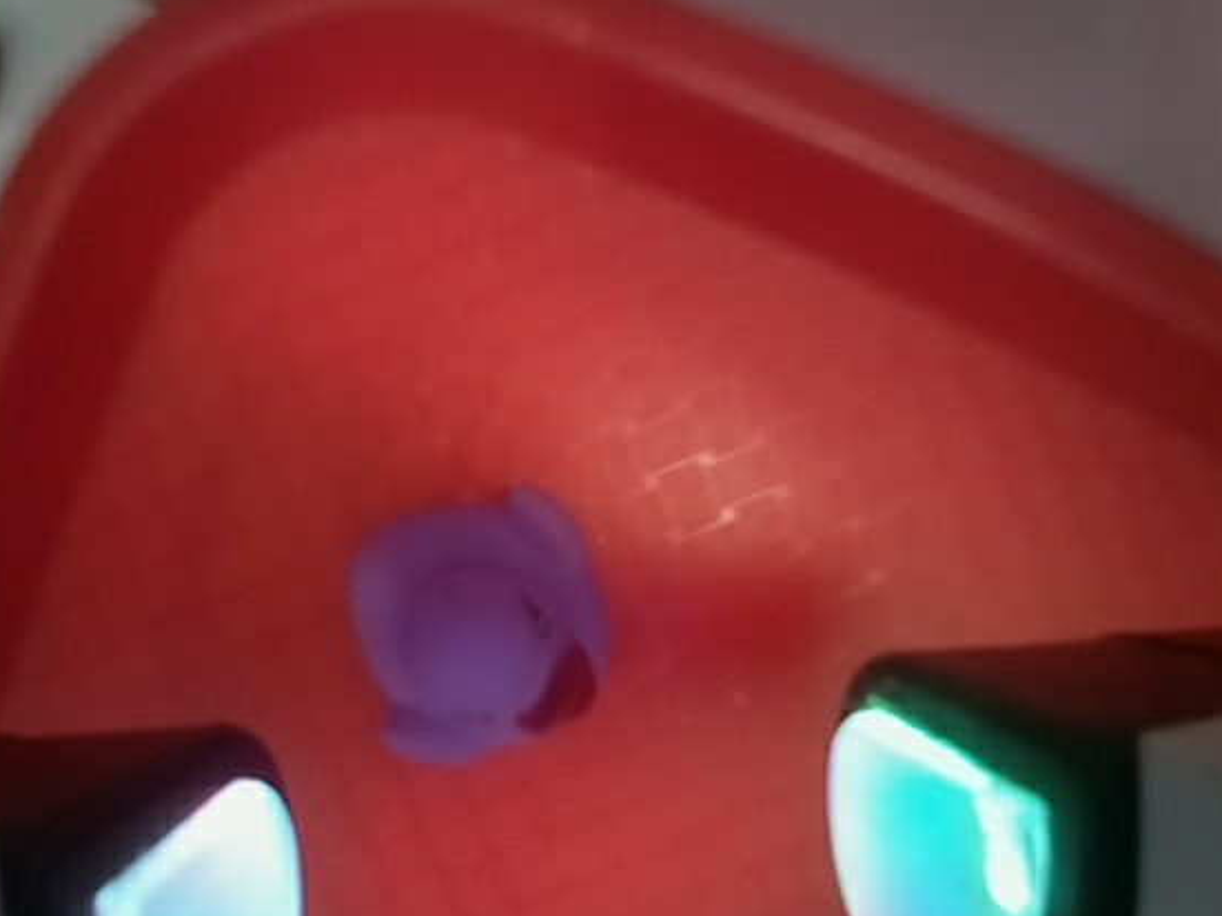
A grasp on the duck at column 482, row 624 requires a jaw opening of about 3 centimeters.
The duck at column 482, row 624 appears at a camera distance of 10 centimeters.
